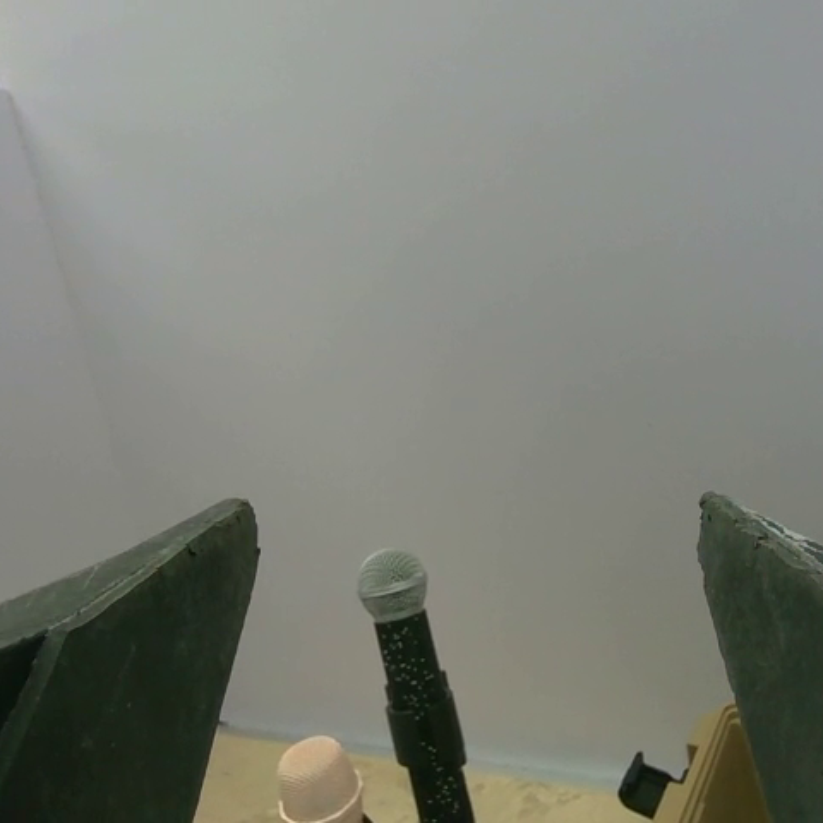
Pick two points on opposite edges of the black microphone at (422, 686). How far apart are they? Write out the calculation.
Physical span ≈ 4.2 cm
Edge pixels: (387, 695), (445, 682)
Span in pixels = √((445 − 387)² + (695 − 682)²) = 59 px
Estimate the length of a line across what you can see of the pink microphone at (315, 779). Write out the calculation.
Physical span ≈ 4.8 cm
Edge pixels: (278, 779), (360, 779)
Span in pixels = 360 − 278 = 82 px
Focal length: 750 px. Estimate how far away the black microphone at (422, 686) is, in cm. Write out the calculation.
Distance = focal length × physical span / span in pixels = 750 × 4.2 / 59 = 53.4 cm
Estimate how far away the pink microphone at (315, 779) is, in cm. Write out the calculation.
Distance = focal length × physical span / span in pixels = 750 × 4.8 / 82 = 43.9 cm
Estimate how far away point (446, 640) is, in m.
0.922
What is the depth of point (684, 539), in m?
0.763
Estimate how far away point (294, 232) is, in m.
0.829
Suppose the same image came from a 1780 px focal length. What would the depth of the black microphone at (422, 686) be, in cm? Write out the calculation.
Distance = focal length × physical span / span in pixels = 1780 × 4.2 / 59 = 126.7 cm
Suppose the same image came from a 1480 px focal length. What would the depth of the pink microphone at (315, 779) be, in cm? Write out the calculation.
Distance = focal length × physical span / span in pixels = 1480 × 4.8 / 82 = 86.6 cm
